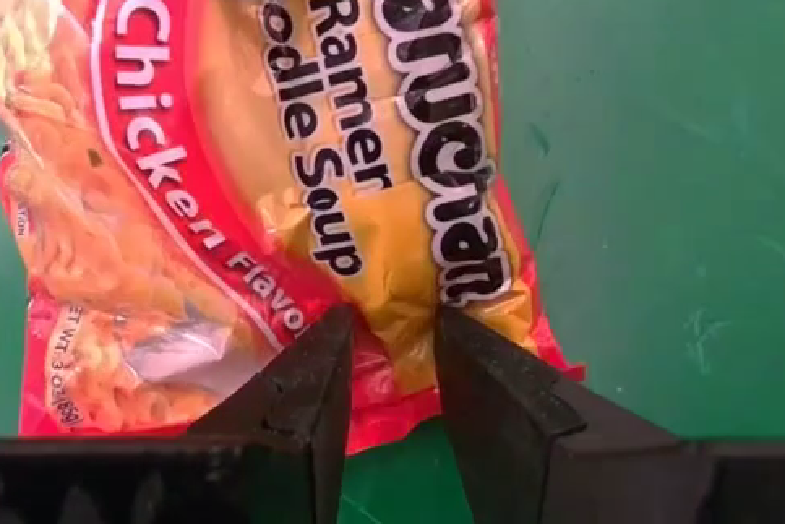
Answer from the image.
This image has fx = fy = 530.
Measured sideways from the fingers, the position of the red Maruchan packet at 250,182 is 29 mm to the left.
According to the wrist camera, the red Maruchan packet at 250,182 sits relative to the claw's center line at 30 mm up.
From the lens, the red Maruchan packet at 250,182 is about 104 mm away.
